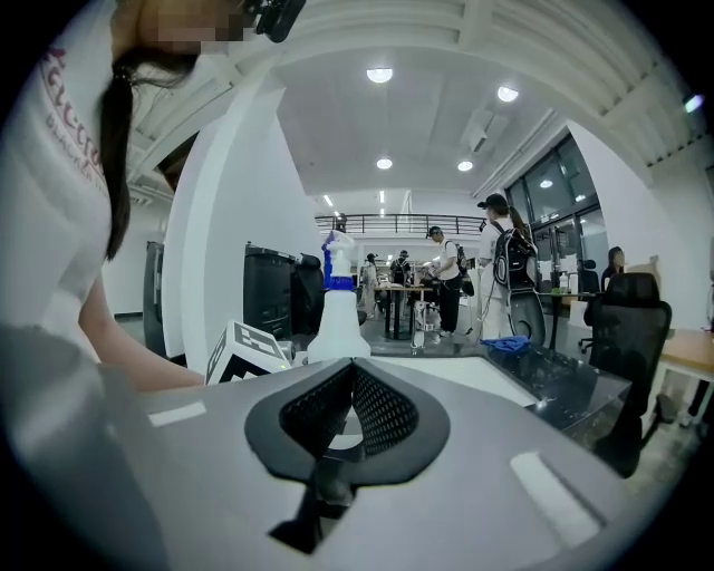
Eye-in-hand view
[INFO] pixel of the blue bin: no blue bin in this image
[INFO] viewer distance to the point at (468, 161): 3.92 metres
